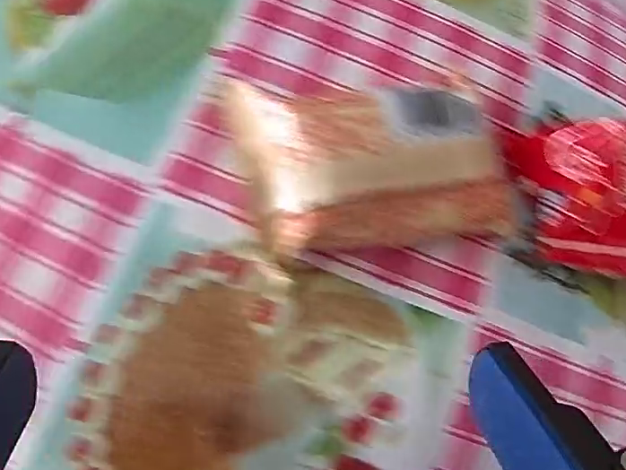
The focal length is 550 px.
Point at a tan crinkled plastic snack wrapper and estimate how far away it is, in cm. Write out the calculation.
Position in the image: (383, 166)
Edges: (361, 91), (377, 245)
Apparent size = √((377 - 361)² + (245 - 91)²) = 155 px
Actual size ≈ 4.7 cm
Depth = focal length × actual size / apparent size = 550 × 4.7 / 155 = 16.7 cm
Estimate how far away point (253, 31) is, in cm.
21.1
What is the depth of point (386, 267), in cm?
18.1
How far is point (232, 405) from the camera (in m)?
0.159
